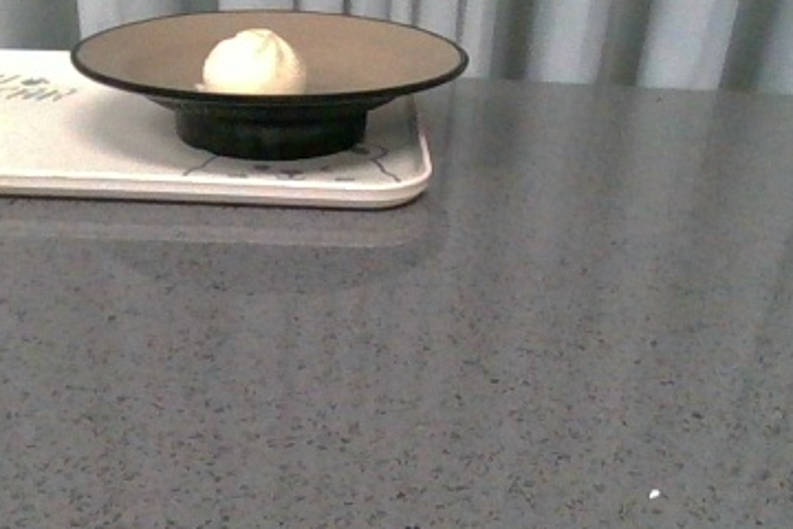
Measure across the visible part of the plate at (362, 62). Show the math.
True span: about 16.9 cm
Opposite edges: (106, 84), (439, 84)
Span in pixels = 439 - 106 = 333 px
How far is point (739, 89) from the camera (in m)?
0.699
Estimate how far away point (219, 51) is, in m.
0.485
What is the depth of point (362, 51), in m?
0.568
